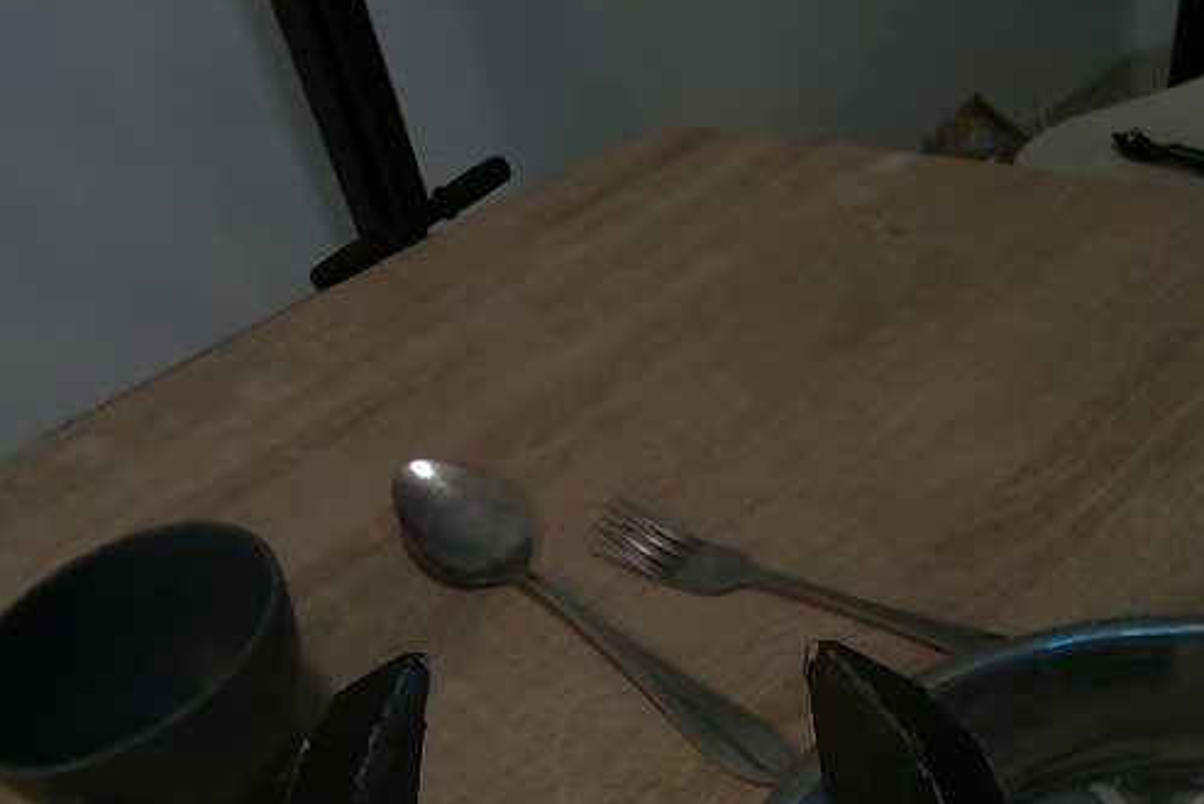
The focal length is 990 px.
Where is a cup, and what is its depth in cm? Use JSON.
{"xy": [125, 746], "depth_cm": 23.2}
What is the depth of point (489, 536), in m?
0.341
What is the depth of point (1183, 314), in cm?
36.6
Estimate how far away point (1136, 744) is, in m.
0.194
